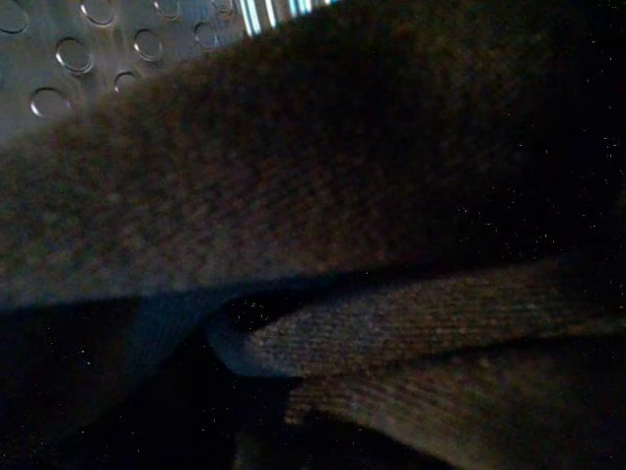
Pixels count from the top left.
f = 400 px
Which is closer to the camera if you compare the surface at (571, 442) and the surface at (127, 19)? Answer: surface at (571, 442)
What is the direct line distance between the surface at (119, 25) and the surface at (410, 323) in millimeters? Answer: 218
Give me the depth of the surface at (321, 336). Report lengths in millimeters. Answer: 61
How far into the scene is the surface at (297, 356), counting from the camera in millimeters? Answer: 65
